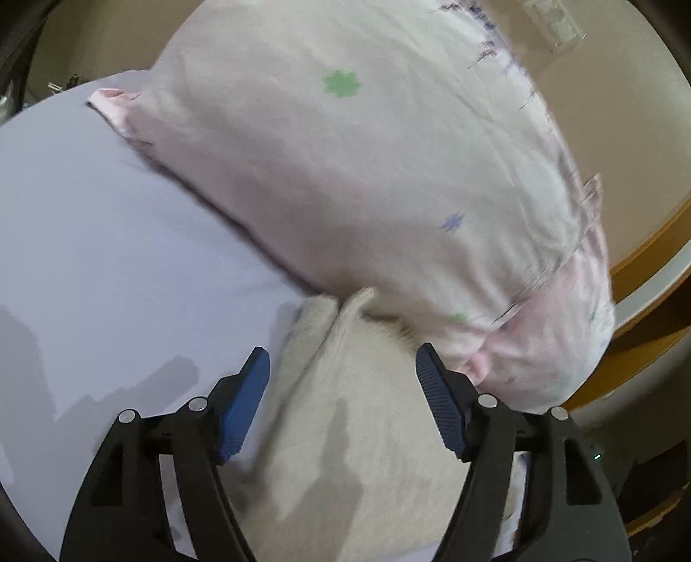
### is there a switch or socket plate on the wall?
yes, near the top

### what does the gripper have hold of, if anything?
it doesn't look like it's gripping anything yet, though its open fingers are around a beige piece of fabric.

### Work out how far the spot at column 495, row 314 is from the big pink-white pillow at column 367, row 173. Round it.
25 centimeters

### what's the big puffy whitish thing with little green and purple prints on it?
a pillow

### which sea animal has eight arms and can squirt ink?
that's an octopus.

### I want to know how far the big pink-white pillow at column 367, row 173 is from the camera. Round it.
20 centimeters

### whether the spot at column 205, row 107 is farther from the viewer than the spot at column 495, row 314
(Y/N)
N

